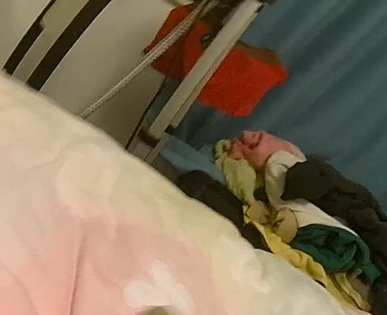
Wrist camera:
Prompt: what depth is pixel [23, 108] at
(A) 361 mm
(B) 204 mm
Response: A

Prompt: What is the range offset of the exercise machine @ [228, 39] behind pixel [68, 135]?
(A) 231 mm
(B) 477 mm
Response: B

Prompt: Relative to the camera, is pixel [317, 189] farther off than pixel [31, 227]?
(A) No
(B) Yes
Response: B

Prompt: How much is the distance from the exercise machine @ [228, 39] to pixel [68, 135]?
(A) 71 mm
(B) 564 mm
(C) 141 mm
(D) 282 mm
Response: B

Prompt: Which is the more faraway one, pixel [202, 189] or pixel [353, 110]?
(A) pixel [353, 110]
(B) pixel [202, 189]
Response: A

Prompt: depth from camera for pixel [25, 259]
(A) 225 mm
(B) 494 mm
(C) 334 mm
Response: A

